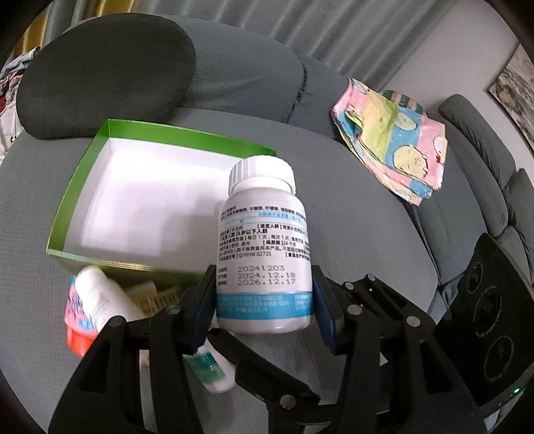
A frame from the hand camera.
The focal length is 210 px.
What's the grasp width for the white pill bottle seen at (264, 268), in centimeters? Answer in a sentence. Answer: The physical width of the white pill bottle seen at (264, 268) comes out to 4.3 centimeters.
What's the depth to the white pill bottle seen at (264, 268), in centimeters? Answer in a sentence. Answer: From the viewpoint of this photo, the white pill bottle seen at (264, 268) is 8.1 centimeters away.
